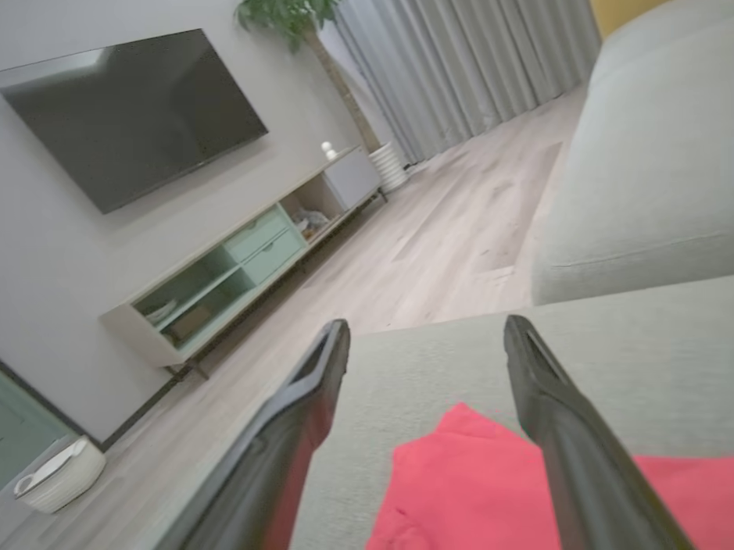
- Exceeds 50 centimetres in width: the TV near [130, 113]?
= Yep
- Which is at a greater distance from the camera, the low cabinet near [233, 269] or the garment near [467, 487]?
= low cabinet
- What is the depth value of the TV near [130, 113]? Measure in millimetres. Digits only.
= 1927
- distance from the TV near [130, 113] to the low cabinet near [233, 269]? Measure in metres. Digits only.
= 0.948
